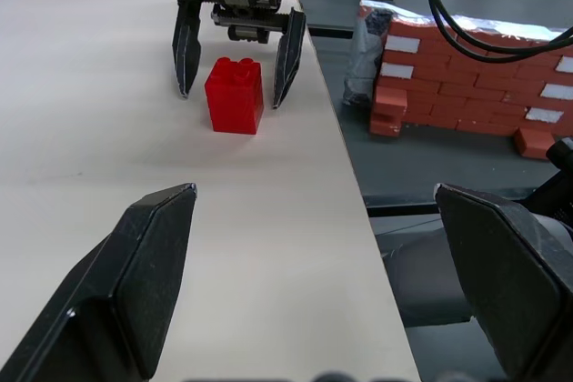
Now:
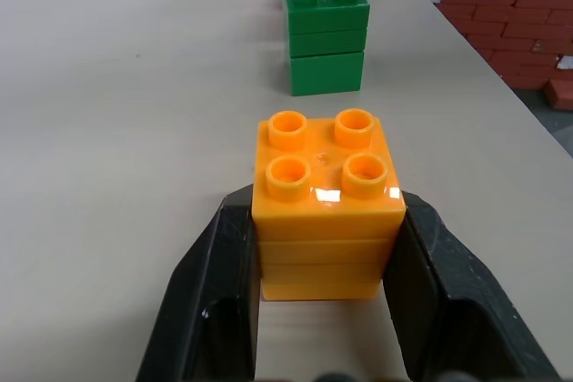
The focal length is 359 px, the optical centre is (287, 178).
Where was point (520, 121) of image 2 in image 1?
[372, 265]
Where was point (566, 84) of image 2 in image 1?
[533, 133]
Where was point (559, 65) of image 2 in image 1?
[528, 116]
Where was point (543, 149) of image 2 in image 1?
[379, 297]
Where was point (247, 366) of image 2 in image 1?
on the gripper
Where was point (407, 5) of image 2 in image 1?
[321, 126]
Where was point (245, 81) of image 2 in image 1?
hidden
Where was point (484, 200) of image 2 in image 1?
[313, 348]
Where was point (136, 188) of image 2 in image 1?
hidden
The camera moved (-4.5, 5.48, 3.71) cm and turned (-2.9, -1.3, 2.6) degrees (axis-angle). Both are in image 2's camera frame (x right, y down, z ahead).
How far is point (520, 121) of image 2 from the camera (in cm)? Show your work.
In image 1: (372, 265)
Lens distortion: small
Without the rotation = (372, 265) rotated by (2.9, 1.3, -2.6) degrees = (383, 242)
Disparity in x = 383 - 520 = -137 px
Pixels from centre = 383 - 287 = 96 px
Depth = (focal length * move right - pixels from centre * move ahead) / disparity = (359 * (-4.5) - 96 * 3.71) / (-137) = (-1615.5 - 356.16) / (-137) = -1971.66 / (-137) = 14.4 cm
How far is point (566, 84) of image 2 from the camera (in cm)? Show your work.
In image 1: (533, 133)
Lens distortion: too large to triangulate
Estimated depth: about 118.3 cm
